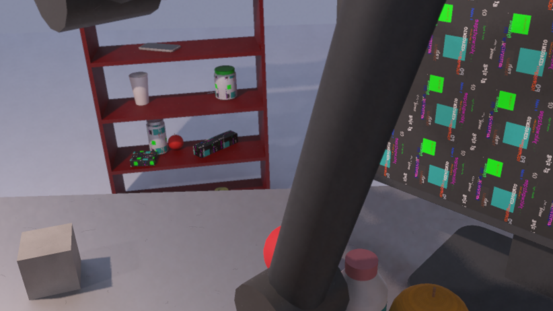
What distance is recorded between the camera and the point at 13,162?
2577 mm

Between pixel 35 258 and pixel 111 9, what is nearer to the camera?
pixel 111 9

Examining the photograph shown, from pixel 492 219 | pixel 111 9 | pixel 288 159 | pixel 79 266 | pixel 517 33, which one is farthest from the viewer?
pixel 288 159

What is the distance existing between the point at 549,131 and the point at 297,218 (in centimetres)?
28.5

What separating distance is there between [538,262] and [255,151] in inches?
62.70

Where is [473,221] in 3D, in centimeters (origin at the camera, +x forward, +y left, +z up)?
(72.5, -26.7, -9.0)

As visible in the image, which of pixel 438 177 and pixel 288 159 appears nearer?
pixel 438 177

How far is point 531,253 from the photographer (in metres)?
0.576

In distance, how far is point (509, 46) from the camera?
1.651 ft

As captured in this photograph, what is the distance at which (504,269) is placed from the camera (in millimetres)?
622

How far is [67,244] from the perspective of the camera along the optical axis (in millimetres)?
610

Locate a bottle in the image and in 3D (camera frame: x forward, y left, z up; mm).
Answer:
(364, 289), at (483, -79, -120)

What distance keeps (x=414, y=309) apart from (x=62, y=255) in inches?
15.09

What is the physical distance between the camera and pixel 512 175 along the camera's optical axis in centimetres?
54.9

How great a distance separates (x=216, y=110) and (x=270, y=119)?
3.288ft

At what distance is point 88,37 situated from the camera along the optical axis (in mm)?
1814

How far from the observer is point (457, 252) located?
65.2 centimetres

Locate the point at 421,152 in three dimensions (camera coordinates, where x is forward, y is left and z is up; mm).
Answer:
(615, -167, 3)

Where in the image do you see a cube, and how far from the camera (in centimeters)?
(49, 261), 59.9 centimeters
